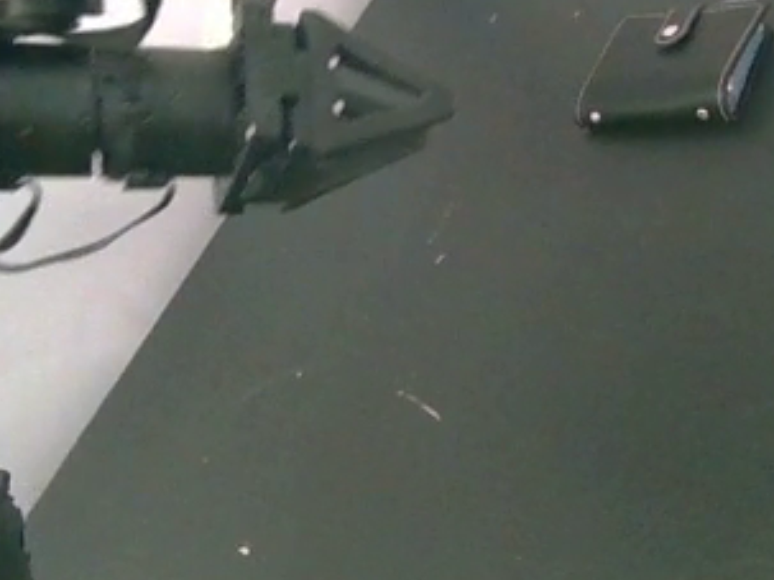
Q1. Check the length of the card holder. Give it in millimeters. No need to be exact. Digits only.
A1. 114

